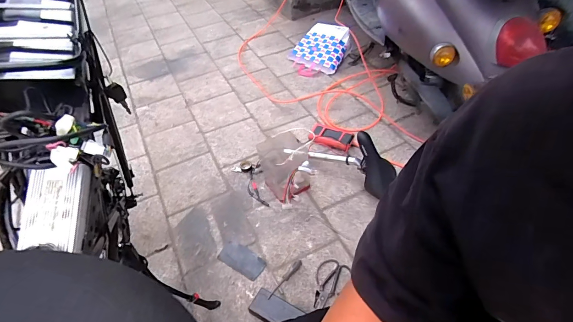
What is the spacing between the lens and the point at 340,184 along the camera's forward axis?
1.24 m

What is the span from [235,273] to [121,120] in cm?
103.6

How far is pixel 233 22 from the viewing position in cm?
226.0

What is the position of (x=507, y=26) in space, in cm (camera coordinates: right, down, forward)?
(57.7, -35.2, 84.1)

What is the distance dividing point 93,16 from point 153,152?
5.149ft

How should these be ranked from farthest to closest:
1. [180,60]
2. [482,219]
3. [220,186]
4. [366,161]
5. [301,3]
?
[301,3] > [180,60] > [220,186] > [366,161] > [482,219]

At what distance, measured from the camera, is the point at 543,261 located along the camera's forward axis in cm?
20.6

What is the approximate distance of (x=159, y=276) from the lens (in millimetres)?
1026

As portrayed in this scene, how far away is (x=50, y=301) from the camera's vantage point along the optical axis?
81 mm

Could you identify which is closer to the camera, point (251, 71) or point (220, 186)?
point (220, 186)

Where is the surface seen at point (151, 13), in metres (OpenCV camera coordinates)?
(-1.029, -1.123, 2.442)

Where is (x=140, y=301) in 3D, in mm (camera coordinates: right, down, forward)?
(-39, 37, 86)

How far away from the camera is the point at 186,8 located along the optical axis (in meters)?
2.43

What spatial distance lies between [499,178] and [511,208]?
0.02m

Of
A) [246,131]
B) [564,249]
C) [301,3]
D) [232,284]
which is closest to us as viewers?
[564,249]

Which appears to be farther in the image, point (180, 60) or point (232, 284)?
point (180, 60)

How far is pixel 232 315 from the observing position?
0.94m

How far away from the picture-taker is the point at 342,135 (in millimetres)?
1365

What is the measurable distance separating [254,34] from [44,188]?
194.3cm

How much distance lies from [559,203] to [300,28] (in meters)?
2.12

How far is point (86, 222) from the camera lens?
437 mm

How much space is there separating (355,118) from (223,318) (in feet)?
3.25

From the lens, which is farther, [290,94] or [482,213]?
[290,94]
